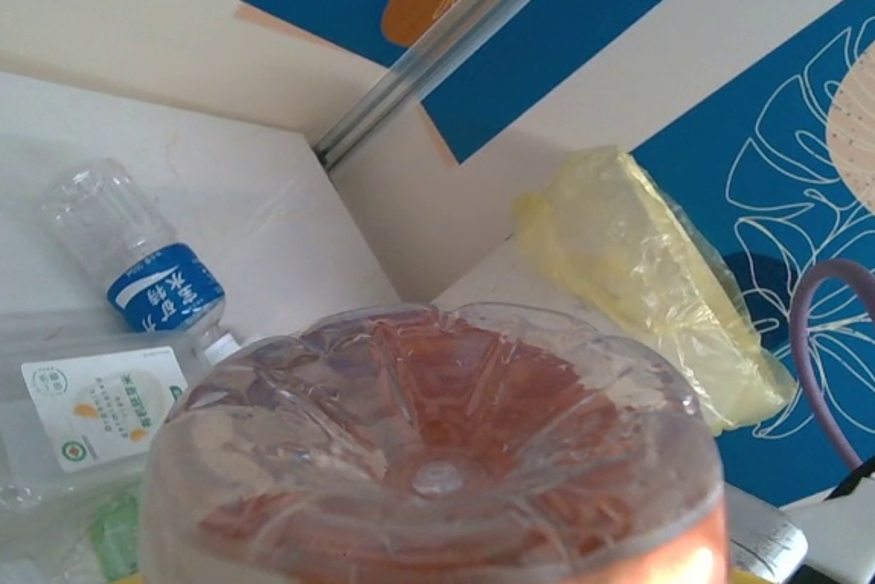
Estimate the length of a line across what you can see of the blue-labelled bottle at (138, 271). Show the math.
Actual size ≈ 5.8 cm
Endpoints: (107, 298), (177, 239)
Apparent size = √((177 − 107)² + (298 − 239)²) = 92 px
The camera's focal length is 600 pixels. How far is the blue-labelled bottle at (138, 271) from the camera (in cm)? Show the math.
Depth = focal length × actual size / apparent size = 600 × 5.8 / 92 = 37.8 cm
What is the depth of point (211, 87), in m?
0.58
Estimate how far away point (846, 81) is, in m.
0.56
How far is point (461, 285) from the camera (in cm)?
55.1
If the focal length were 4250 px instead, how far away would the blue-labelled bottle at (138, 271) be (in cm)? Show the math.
Depth = focal length × actual size / apparent size = 4250 × 5.8 / 92 = 267.9 cm
